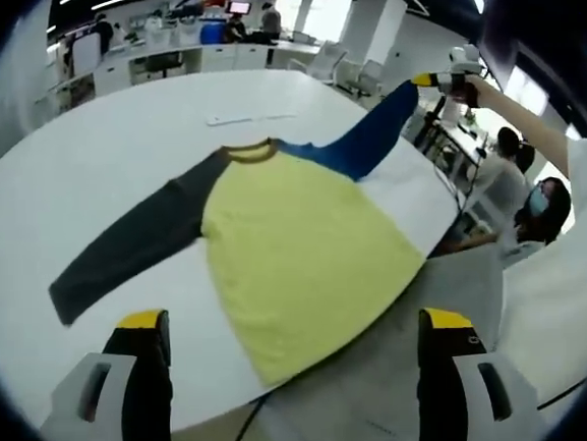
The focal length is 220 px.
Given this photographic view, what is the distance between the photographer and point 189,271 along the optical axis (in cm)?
27.5

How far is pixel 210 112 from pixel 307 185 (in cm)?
40.2

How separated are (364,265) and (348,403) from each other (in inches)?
8.92

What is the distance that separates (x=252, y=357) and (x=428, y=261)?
15.38 inches

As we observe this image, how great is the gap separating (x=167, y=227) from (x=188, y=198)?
70 mm

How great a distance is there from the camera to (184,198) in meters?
0.345

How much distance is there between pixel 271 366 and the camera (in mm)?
221

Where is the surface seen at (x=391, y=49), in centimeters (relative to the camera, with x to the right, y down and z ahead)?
(221.4, -387.1, 335.7)

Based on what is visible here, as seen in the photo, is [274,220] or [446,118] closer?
[274,220]

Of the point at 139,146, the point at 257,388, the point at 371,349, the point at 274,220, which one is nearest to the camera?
the point at 257,388

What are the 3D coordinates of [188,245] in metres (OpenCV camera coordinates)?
(-0.158, 0.038, 0.298)

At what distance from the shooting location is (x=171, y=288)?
0.826ft

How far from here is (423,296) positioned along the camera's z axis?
33.4cm

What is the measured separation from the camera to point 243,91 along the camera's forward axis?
0.724 metres

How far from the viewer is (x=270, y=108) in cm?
65.3

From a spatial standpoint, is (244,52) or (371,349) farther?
(244,52)

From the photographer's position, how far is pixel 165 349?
68mm

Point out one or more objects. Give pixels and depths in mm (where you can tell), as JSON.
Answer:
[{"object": "white table", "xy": [111, 145]}, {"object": "blue sleeve", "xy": [370, 134], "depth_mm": 454}, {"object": "faint white strip", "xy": [248, 117], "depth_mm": 580}, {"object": "collar", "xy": [250, 151], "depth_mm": 466}]
